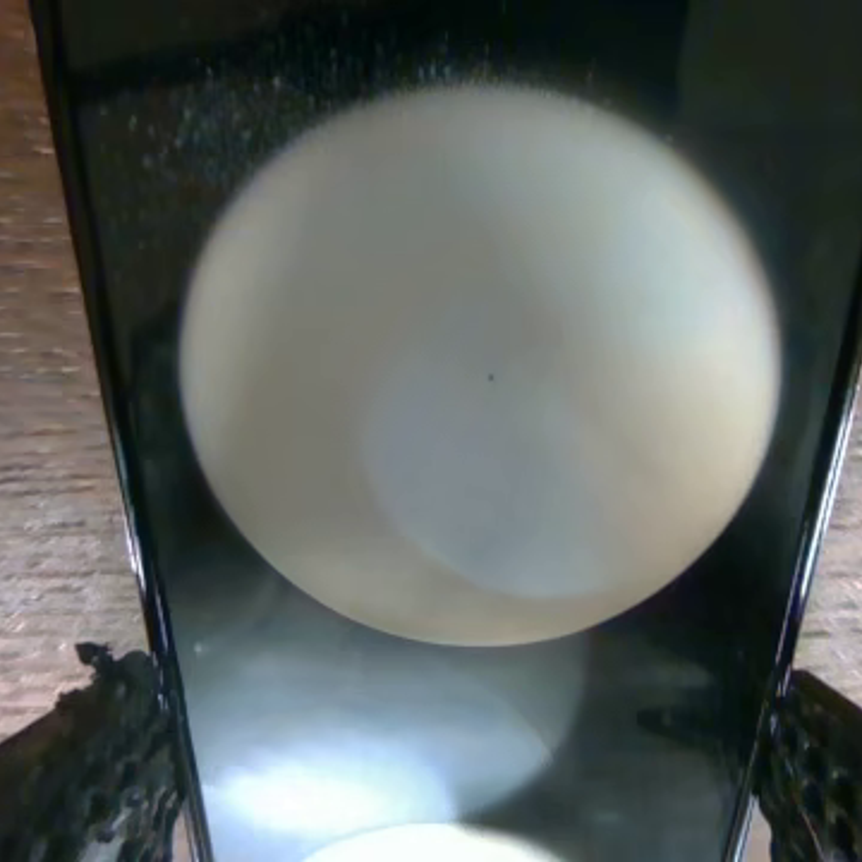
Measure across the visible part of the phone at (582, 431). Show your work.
True size ≈ 7.8 cm
Edge pixels: (113, 431), (846, 431)
Apparent size = 846 - 113 = 733 px
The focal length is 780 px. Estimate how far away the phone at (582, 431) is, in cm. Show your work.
Depth = focal length * true size / apparent size = 780 * 7.8 / 733 = 8.3 cm
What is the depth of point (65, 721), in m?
0.071
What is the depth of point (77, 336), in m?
0.082
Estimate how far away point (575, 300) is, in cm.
7.3
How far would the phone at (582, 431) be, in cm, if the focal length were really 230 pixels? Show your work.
Depth = focal length * true size / apparent size = 230 * 7.8 / 733 = 2.4 cm
